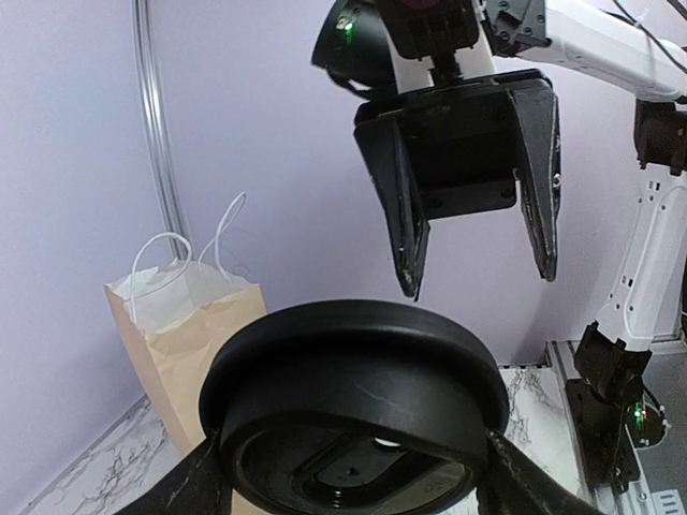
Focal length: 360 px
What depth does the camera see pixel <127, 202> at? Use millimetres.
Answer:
Looks like 610 millimetres.
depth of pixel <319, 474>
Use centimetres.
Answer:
I'd say 8.9 centimetres.
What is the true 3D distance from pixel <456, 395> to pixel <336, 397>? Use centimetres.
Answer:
About 2.7 centimetres, straight-line.
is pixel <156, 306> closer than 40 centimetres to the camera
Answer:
yes
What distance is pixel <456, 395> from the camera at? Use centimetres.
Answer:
7.3 centimetres from the camera.
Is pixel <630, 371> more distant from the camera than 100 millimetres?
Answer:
yes
